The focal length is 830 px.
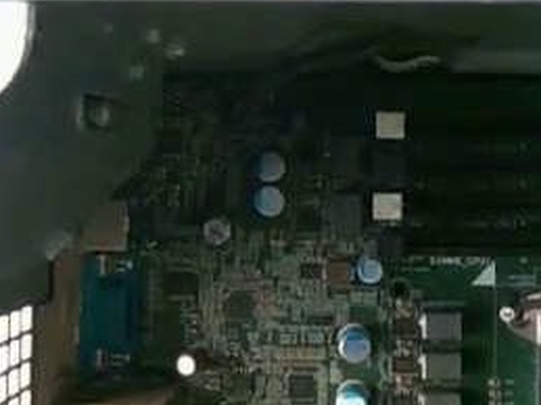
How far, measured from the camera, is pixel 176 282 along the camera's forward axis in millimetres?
231

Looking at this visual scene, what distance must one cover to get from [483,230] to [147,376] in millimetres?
98

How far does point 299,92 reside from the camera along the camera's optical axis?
8.90 inches

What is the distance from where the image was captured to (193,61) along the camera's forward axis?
20.6 cm

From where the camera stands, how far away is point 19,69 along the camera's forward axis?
3.26 inches

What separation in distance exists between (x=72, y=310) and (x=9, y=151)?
10.6 centimetres

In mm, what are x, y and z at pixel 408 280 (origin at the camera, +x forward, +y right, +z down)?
(225, 37, 21)

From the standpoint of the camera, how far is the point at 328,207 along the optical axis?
0.23 metres

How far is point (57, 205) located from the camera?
14.7 cm

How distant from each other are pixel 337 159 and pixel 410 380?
62mm

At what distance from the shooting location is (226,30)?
167 mm

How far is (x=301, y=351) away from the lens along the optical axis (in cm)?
22.9

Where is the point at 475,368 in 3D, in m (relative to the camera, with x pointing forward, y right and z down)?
(0.224, 0.055, 0.044)

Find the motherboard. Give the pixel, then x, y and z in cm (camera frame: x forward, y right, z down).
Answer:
[285,314], at (22.9, 0.4, 3.0)

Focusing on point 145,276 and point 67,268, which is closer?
point 67,268

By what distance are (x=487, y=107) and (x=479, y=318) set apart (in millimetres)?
57

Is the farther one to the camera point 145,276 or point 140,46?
point 145,276

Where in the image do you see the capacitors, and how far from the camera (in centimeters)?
(351, 401), 22.0 centimeters

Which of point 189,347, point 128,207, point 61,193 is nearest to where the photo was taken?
point 61,193
